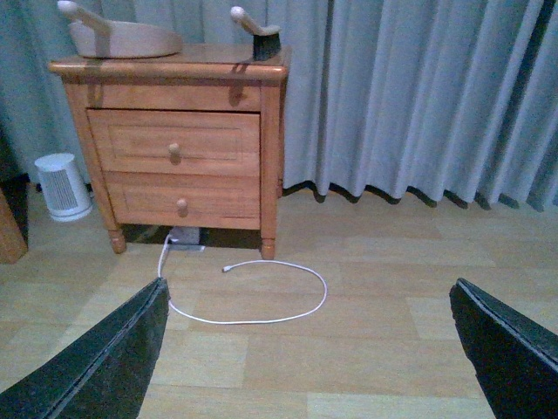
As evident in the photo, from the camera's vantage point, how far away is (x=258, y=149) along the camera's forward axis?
2.553 feet

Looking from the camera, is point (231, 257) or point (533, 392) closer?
point (533, 392)

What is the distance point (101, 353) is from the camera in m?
0.070

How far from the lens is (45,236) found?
3.410 ft

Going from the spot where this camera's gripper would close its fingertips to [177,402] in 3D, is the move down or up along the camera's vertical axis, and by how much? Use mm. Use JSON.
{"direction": "down", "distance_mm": 320}

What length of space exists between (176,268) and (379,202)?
739 millimetres

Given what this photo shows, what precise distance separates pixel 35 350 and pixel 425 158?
1.102m

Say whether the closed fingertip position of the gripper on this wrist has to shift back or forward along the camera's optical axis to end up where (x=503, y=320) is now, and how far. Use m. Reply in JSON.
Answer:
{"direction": "back", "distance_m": 0.020}

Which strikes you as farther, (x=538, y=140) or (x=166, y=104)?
(x=538, y=140)

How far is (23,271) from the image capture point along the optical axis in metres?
0.907

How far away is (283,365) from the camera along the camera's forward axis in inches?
27.31

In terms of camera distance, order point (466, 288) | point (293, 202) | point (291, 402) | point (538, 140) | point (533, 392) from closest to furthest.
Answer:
point (533, 392), point (466, 288), point (291, 402), point (538, 140), point (293, 202)

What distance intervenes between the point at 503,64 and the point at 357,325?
0.757 m

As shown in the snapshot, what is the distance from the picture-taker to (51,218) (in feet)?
3.673

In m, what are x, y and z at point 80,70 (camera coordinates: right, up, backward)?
(-0.398, 0.287, -0.690)

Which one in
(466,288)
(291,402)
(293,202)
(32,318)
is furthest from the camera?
(293,202)

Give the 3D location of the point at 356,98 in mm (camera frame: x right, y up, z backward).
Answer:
(219, 326, -985)

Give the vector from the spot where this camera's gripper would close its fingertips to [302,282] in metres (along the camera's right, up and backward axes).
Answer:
(0.052, -0.158, -0.802)

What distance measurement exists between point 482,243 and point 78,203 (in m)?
1.281

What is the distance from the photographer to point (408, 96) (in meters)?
0.951

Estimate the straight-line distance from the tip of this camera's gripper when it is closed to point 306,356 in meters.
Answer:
0.671

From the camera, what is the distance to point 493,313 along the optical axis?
8.3cm

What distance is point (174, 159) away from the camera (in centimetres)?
79.6

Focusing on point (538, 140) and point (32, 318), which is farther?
point (538, 140)

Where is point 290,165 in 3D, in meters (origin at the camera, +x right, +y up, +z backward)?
(0.035, 0.144, -1.054)

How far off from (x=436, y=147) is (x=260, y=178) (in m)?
0.560

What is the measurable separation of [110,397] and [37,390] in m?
0.016
